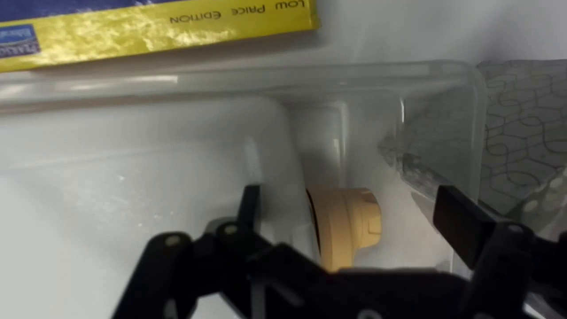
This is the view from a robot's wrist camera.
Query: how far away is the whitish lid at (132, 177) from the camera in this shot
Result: 147 millimeters
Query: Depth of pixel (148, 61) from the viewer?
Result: 221 millimeters
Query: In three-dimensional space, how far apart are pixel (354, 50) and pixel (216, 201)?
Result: 161 millimeters
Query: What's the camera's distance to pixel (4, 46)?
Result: 161 millimeters
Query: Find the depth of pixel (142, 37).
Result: 170 millimeters
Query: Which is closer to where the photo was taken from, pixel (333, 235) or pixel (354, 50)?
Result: Pixel (333, 235)
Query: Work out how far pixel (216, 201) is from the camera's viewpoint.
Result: 157 millimeters
